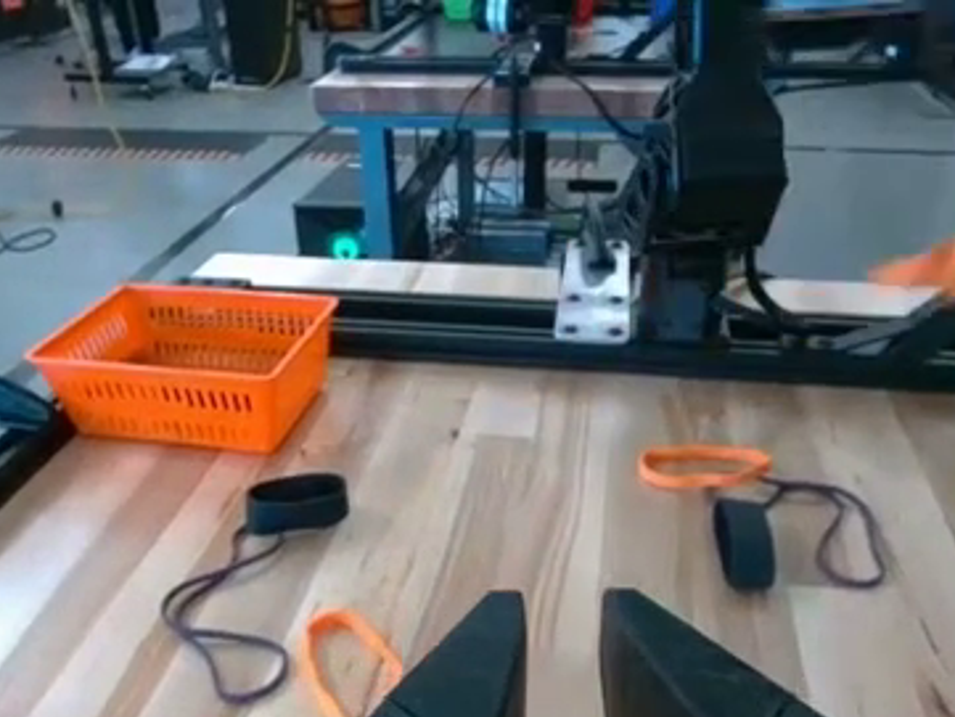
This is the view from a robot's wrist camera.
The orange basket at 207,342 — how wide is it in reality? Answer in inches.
6.5 inches
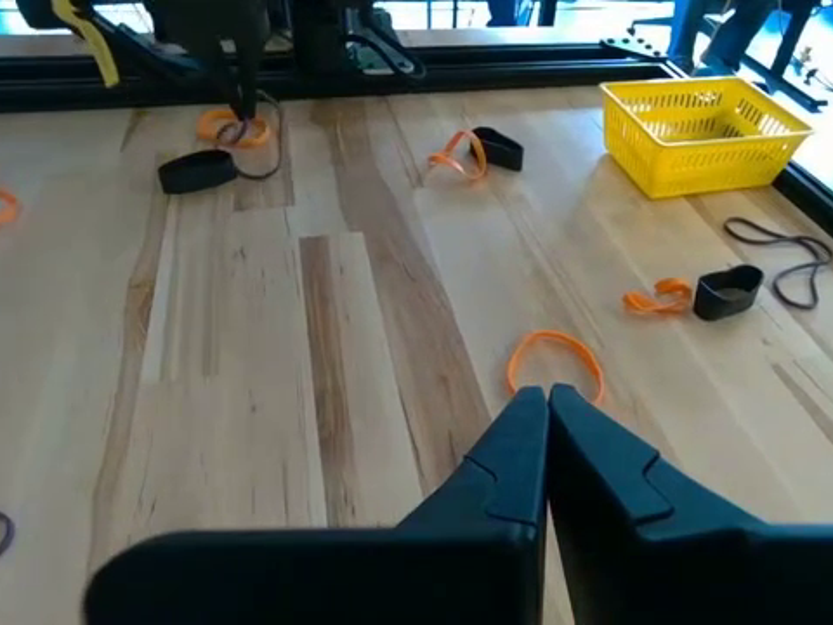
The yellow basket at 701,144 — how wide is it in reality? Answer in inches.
6.6 inches
